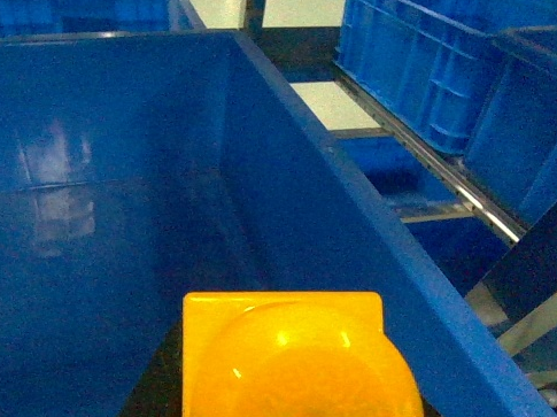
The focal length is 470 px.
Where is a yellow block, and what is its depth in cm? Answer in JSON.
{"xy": [300, 400], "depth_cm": 6.3}
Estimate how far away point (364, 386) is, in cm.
6.2
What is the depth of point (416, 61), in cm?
68.1
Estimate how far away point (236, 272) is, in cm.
45.7
